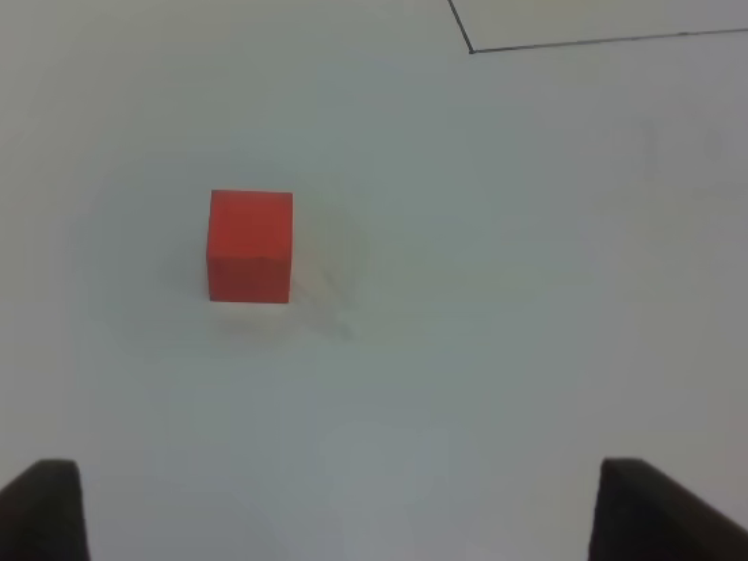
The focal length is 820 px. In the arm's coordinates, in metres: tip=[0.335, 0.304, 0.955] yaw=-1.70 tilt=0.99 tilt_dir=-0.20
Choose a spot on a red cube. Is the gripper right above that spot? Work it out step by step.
Red cube: at (251, 245)
Going straight down, the gripper lands: below the image
Offset right in the image ~ -0.016 m
Offset up in the image ~ 0.145 m
Image right, in the arm's axes = (cos(yaw), sin(yaw)) = (cos(-1.70), sin(-1.70)) = (-0.129, -0.992)
Image up, in the arm's axes = (-sin(yaw), cos(yaw)) = (0.992, -0.129)
Move = offset right * image right + offset up * image up = -0.016 * (-0.129, -0.992) + 0.145 * (0.992, -0.129) = (0.146, -0.003) m
Goal = tip + move = (0.335, 0.304) + (0.146, -0.003) = (0.481, 0.301) m
Distance to move = sqrt(0.146**2 + (-0.003)**2) = 0.146 m
Lined up (within 0.02 m)? 0.146 >= 0.02, so no
